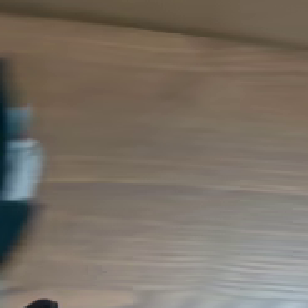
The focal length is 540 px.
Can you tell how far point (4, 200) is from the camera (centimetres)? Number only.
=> 35.4
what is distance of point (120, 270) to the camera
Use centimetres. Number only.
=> 41.2
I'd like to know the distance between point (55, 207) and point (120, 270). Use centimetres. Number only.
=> 7.2
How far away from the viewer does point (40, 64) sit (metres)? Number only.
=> 0.508
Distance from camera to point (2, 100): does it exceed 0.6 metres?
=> No.
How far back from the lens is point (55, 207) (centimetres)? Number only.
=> 43.7
